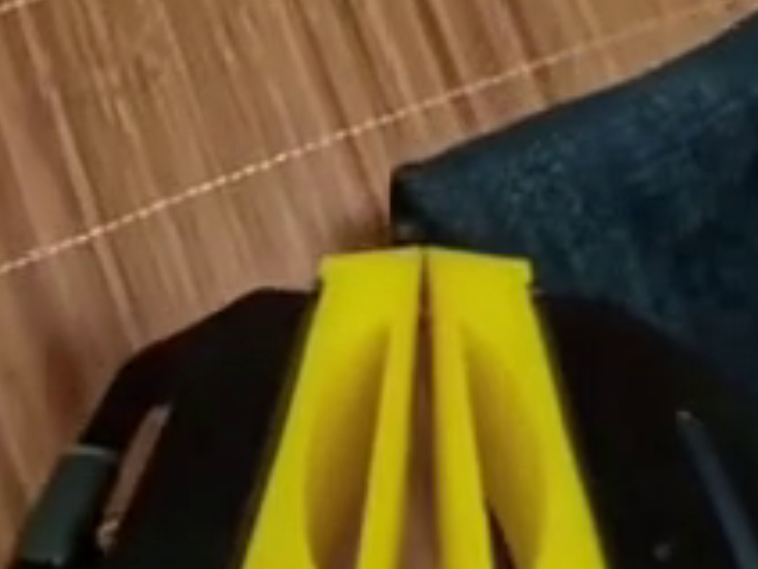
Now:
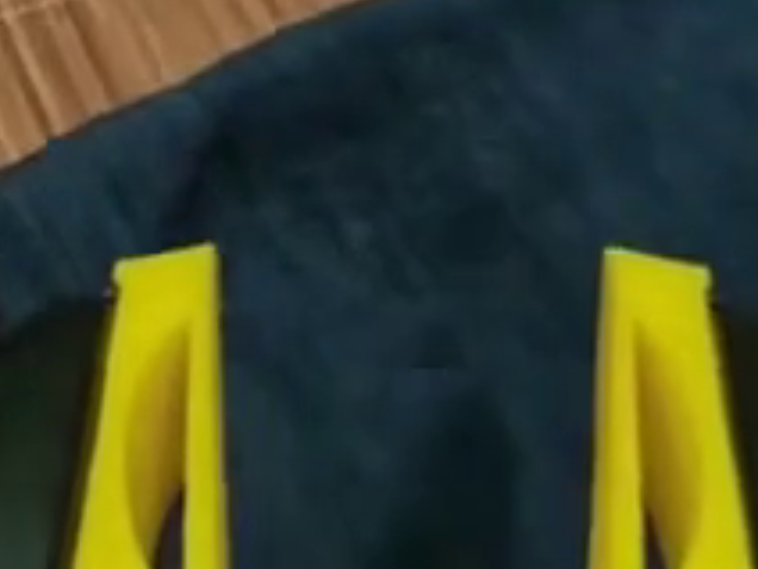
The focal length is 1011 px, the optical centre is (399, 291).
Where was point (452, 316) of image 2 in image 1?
out of view
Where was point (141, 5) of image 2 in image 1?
out of view
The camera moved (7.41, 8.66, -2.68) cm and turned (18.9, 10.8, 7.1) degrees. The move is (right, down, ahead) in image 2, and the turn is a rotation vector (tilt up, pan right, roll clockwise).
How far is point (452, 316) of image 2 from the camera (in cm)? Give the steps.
Match in image 1: out of view, so can't triangulate
Depth ≈ 29.2 cm
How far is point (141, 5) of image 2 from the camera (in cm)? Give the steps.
Match in image 1: out of view, so can't triangulate
Depth ≈ 39.4 cm
